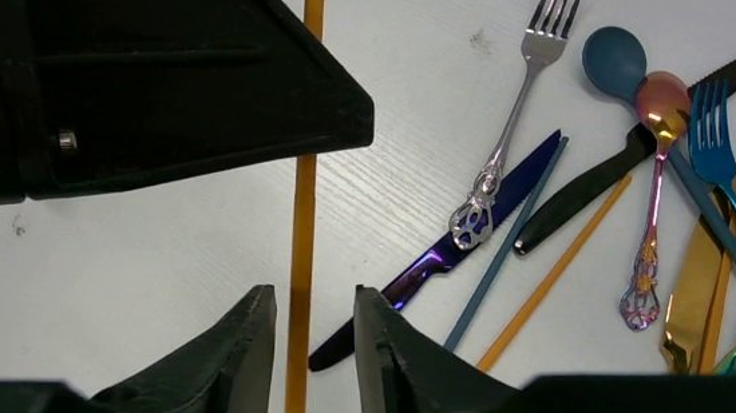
Scanning the photo from top to bottom, do you reach the silver fork seen at column 547, row 31 before the thin orange chopstick seen at column 541, row 292?
Answer:
yes
In pixel coordinates where y counts downward from the top row, which of the silver fork seen at column 547, row 31 or the dark blue knife seen at column 443, row 255 has the larger y value?
Answer:
the dark blue knife
